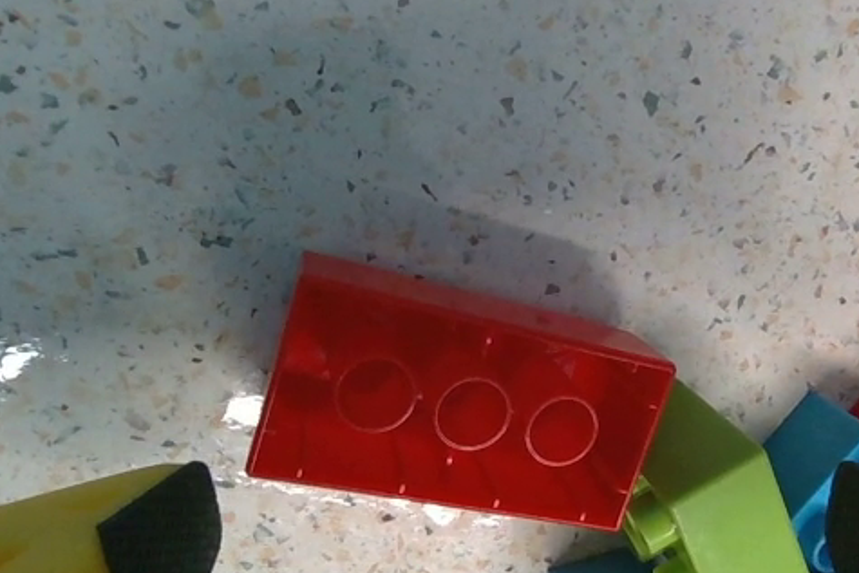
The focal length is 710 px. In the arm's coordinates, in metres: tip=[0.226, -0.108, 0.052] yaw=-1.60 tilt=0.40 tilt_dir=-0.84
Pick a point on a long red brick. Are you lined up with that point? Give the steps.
Long red brick: pixel (462, 411)
Going straight down, the gripper lands at: (486, 436)
Gap right in the image ~ -0.003 m
Gap up in the image ~ 0.004 m
Image right, in the arm's axes = (cos(yaw), sin(yaw)) = (cos(-1.60), sin(-1.60)) = (-0.029, -1.000)
Image up, in the arm's axes = (-sin(yaw), cos(yaw)) = (1.000, -0.029)
Move = gap right * image right + gap up * image up = -0.003 * (-0.029, -1.000) + 0.004 * (1.000, -0.029) = (0.004, 0.003) m
New position = tip + move = (0.226, -0.108) + (0.004, 0.003) = (0.230, -0.105) m
Distance to move = sqrt(0.004**2 + 0.003**2) = 0.005 m
Lined up (within 0.02 m)? 0.005 < 0.02, so yes
